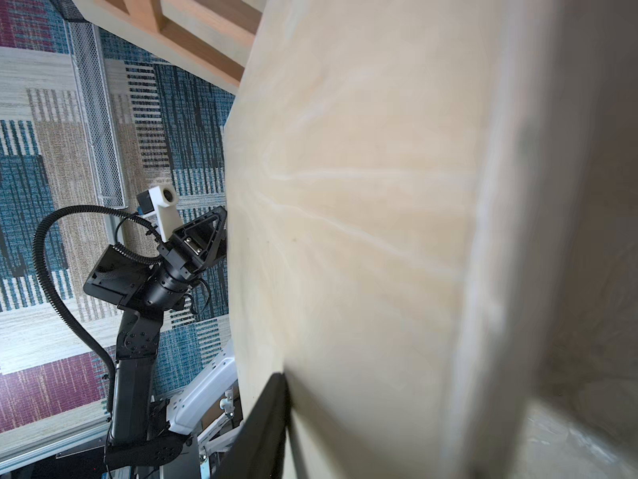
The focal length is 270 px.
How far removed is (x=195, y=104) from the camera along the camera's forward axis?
75.8 cm

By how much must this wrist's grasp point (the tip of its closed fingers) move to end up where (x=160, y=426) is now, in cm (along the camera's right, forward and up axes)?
(-29.7, 42.0, -27.4)

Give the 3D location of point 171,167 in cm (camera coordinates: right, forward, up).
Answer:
(-40.0, 75.4, 18.3)

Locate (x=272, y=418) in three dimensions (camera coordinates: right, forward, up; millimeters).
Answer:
(-12, 73, -45)

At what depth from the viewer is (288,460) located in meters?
0.083

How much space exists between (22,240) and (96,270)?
453 millimetres

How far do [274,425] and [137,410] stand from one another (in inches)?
21.23

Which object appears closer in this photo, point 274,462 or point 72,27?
point 274,462

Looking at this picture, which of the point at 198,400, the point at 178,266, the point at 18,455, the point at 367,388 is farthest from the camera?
the point at 18,455

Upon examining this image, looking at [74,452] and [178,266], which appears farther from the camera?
[74,452]

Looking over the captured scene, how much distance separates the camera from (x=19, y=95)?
62.4 cm

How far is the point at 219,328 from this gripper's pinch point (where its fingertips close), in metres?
0.856

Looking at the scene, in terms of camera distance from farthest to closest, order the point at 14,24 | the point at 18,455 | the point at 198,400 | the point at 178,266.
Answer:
1. the point at 18,455
2. the point at 14,24
3. the point at 198,400
4. the point at 178,266

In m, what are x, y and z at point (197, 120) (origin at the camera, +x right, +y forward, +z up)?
(-0.334, 0.765, 0.309)

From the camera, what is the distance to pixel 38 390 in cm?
70.5

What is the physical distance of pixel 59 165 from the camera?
665 mm

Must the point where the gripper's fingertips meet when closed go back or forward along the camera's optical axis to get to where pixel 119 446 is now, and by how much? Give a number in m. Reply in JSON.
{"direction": "forward", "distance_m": 0.375}

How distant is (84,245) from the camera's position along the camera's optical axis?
2.308 ft

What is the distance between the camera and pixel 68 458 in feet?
2.459

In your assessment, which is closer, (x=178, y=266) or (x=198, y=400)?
(x=178, y=266)

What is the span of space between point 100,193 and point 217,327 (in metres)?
0.457

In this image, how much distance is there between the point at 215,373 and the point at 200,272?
9.23 inches

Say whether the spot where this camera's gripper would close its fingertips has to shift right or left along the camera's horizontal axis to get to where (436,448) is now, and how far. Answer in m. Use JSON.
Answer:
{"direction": "right", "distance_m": 0.017}

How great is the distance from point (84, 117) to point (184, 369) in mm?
675

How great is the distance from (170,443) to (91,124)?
0.667 metres

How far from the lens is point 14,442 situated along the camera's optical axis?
698 mm

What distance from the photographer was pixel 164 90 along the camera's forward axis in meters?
0.725
